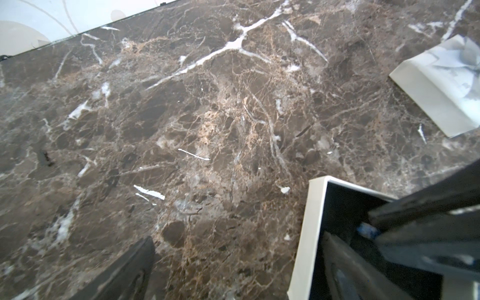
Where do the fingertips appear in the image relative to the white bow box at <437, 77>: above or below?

In the image, the fingertips are below the white bow box at <437, 77>.

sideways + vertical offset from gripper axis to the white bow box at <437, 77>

For the TCP to aim directly at the white bow box at <437, 77>, the required in-plane correction is 0.173 m right and 0.074 m up.

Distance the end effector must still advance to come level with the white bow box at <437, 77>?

Depth-wise, along the approach, the white bow box at <437, 77> lies in front of the fingers by 0.093 m.

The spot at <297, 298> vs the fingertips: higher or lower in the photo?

The spot at <297, 298> is lower in the photo.

